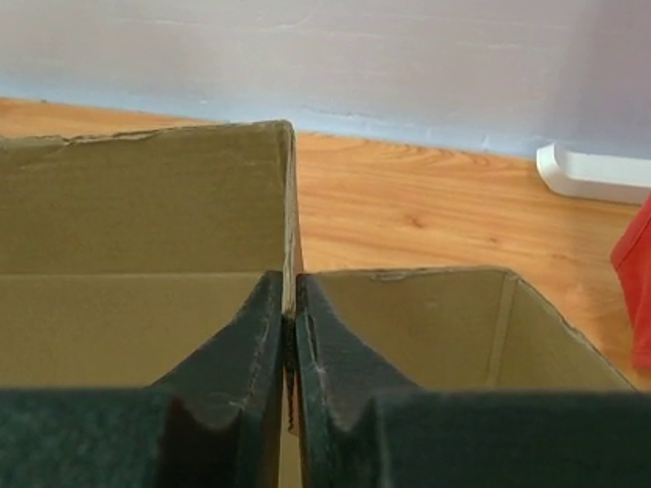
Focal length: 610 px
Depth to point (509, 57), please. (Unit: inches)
It's 18.0 in away.
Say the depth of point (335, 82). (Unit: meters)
Its depth is about 0.513 m.
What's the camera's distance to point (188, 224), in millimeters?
About 175 mm from the camera.
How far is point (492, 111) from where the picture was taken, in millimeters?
About 496 mm.
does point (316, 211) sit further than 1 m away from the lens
no
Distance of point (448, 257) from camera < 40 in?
yes
